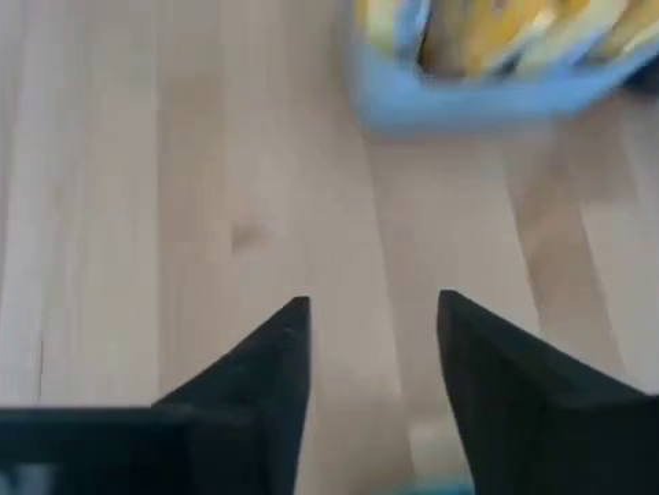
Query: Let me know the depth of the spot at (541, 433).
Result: approx. 6.2 centimeters
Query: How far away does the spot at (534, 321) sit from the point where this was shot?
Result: approx. 28.1 centimeters
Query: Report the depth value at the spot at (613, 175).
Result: approx. 31.1 centimeters
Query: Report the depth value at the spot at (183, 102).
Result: approx. 30.2 centimeters
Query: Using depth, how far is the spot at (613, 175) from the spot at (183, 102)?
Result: approx. 30.2 centimeters
